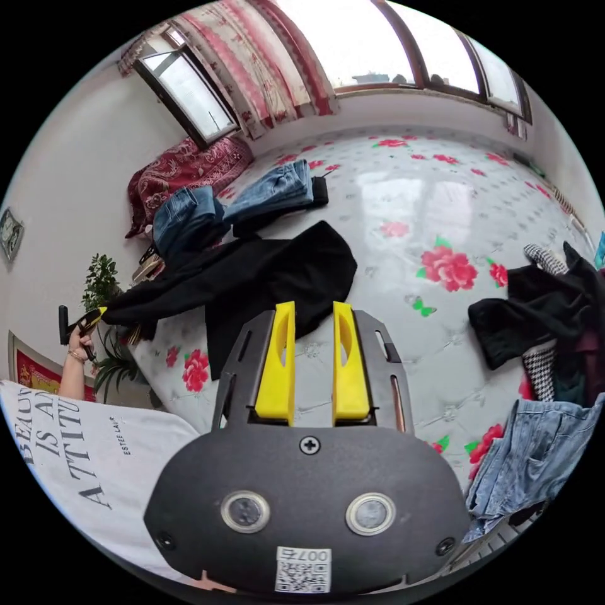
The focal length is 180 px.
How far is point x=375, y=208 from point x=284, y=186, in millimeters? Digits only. 277
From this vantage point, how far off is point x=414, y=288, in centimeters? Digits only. 30.0
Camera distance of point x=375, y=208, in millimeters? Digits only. 433
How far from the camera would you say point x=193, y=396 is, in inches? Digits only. 14.5
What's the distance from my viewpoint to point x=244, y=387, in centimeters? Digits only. 6.7
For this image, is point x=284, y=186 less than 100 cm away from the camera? yes
